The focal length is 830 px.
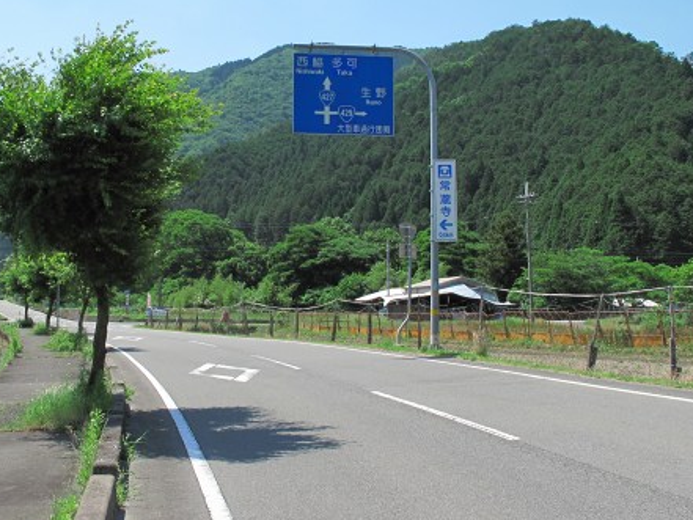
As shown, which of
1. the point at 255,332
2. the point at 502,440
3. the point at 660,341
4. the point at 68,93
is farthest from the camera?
the point at 255,332

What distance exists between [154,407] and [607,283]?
73.4 metres

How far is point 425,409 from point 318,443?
8.13 ft

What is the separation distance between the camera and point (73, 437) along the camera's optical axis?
9445 mm

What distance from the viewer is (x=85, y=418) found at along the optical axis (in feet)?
33.2

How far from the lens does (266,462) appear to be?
776cm

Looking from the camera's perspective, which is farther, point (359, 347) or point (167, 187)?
point (359, 347)

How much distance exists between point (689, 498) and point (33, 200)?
25.5 ft

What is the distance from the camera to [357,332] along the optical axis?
38564mm

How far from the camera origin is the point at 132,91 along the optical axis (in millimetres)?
10252

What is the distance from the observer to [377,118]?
1932cm

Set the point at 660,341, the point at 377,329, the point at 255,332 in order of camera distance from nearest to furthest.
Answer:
1. the point at 660,341
2. the point at 377,329
3. the point at 255,332

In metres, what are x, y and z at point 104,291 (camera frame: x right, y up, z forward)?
(-3.41, -0.44, 11.51)

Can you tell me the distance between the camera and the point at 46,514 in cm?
594

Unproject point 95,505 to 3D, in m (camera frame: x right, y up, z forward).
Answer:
(-1.67, -1.62, 5.45)

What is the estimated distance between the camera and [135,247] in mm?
11167

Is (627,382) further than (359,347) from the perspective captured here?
No

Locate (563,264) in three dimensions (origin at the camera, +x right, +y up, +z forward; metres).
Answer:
(19.83, -0.37, 78.69)

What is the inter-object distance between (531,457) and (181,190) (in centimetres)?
627

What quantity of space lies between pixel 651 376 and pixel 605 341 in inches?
374

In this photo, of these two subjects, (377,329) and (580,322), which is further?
(377,329)

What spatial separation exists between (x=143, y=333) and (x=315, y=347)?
2305 cm

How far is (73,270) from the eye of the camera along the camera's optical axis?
40.5 feet
